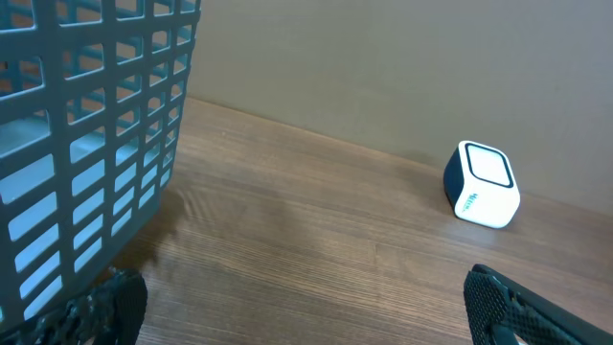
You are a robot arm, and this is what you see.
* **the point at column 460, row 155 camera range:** 50.1 centimeters.
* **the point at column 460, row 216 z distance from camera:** 47.8 centimeters.
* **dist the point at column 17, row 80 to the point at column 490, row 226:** 63.4 centimeters.
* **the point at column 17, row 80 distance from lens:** 31.9 centimeters.
